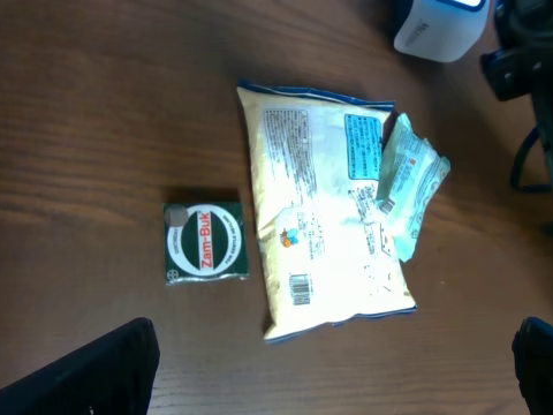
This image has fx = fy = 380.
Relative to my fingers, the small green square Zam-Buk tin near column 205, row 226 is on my left.
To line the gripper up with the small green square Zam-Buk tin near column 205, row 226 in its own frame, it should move 100 mm to the left and 70 mm down.
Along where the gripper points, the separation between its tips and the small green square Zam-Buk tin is 186 mm.
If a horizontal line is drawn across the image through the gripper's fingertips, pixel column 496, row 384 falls below it.
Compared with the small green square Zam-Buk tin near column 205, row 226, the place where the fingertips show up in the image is lower.
